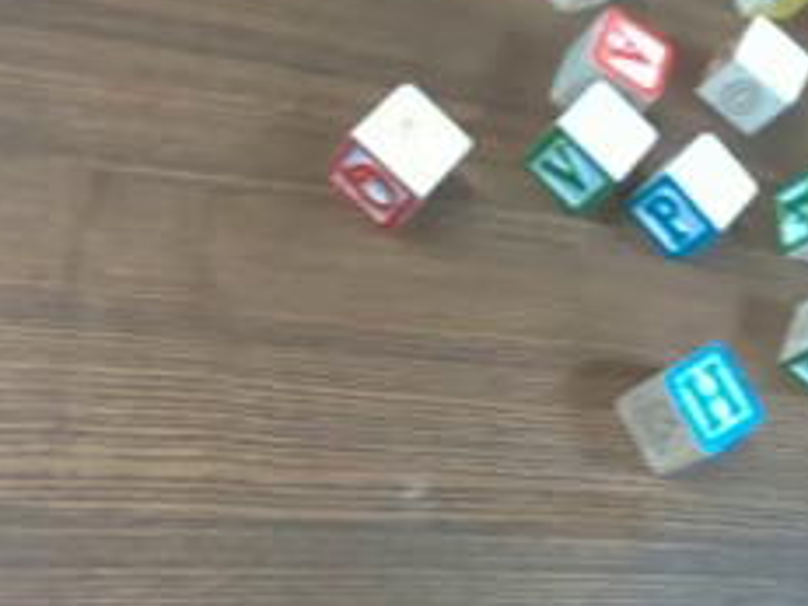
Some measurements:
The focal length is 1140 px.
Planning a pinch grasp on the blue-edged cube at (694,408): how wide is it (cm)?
Around 3.0 cm.
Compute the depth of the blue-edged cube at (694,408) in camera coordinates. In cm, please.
Around 36.9 cm.
